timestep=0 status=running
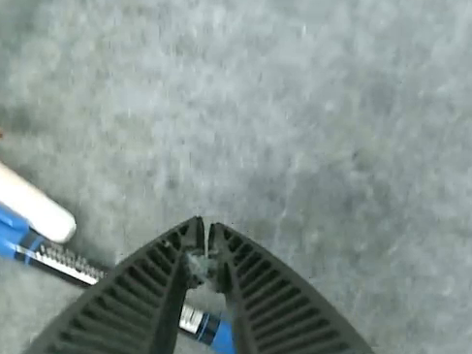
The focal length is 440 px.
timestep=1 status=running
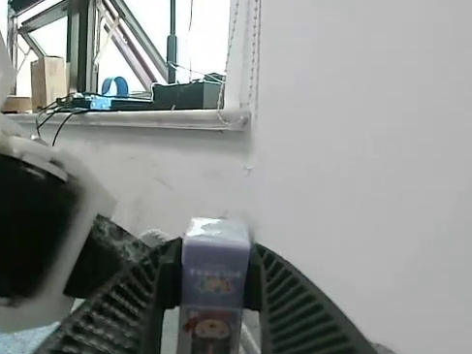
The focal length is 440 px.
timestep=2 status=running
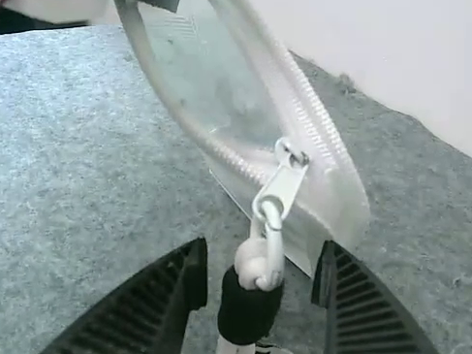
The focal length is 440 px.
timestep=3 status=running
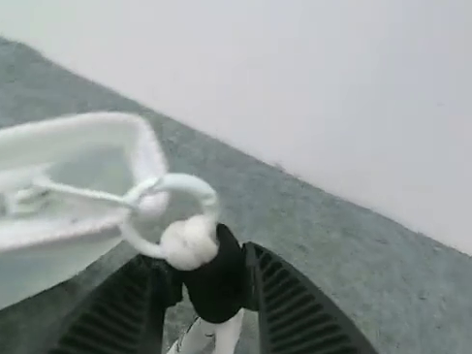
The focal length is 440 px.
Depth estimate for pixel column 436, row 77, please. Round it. It's 36 cm away.
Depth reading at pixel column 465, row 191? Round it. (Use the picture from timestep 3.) It's about 40 cm away.
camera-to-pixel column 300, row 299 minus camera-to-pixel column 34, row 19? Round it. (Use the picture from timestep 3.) Looks like -32 cm.
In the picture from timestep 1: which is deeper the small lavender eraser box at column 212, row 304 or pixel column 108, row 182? That would be pixel column 108, row 182.
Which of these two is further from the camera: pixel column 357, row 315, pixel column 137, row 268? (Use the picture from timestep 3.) Pixel column 357, row 315 is further.
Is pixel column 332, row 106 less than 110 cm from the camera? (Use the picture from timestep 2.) yes
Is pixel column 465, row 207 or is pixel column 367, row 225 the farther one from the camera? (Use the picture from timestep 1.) That would be pixel column 367, row 225.
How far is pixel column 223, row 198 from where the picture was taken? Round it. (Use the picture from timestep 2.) Pixel column 223, row 198 sits about 34 cm away.
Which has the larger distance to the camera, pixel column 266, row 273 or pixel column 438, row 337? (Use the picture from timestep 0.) Pixel column 438, row 337 is further away.
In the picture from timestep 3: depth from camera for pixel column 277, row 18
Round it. Looks like 36 cm.
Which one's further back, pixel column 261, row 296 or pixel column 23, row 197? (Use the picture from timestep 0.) Pixel column 23, row 197 is deeper.
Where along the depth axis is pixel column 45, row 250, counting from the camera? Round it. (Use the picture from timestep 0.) It's roughly 16 cm from the lens.
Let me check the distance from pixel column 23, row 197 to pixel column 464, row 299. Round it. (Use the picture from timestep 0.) Roughly 18 cm.
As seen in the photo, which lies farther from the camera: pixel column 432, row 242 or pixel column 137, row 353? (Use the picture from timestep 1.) I'd go with pixel column 432, row 242.
